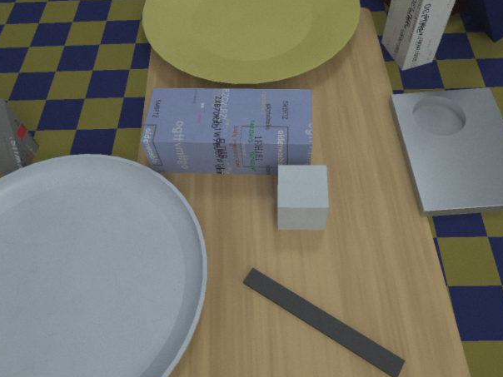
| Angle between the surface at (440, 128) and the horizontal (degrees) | 0 |
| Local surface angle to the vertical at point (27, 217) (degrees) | 90 |
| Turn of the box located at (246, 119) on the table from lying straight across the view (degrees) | 4 |
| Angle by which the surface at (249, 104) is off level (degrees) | 0 |
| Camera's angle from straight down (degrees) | 31 |
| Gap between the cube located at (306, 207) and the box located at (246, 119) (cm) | 1.4 |
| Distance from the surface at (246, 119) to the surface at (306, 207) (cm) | 8.8 |
